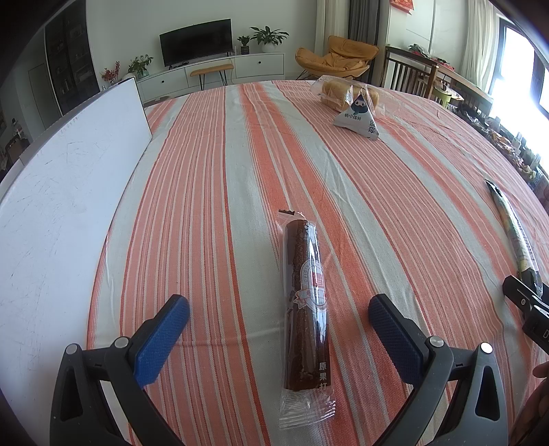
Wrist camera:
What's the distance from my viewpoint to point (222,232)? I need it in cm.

about 14.3 centimetres

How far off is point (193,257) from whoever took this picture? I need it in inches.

about 5.2 inches

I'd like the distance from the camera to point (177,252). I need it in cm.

about 13.4 centimetres

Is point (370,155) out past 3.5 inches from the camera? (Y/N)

Y

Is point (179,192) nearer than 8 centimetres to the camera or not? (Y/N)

N

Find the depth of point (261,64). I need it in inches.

about 75.4 inches

